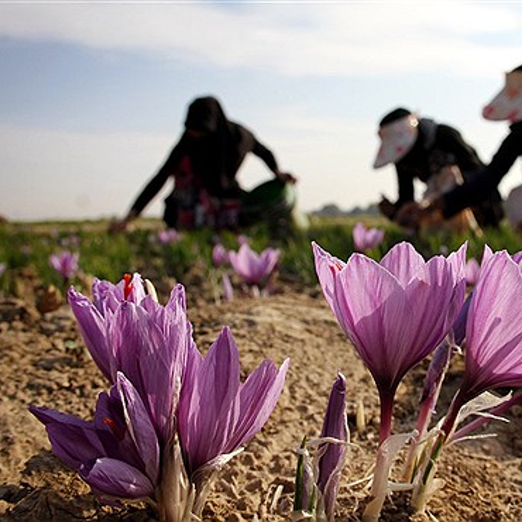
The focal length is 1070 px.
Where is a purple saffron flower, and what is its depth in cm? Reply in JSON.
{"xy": [392, 309], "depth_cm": 31.1}
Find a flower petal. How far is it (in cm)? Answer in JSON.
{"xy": [116, 478], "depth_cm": 30.7}
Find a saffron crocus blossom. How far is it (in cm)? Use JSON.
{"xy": [517, 340], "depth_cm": 31.2}
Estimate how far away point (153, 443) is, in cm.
30.7
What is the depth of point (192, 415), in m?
0.31
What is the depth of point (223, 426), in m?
0.31
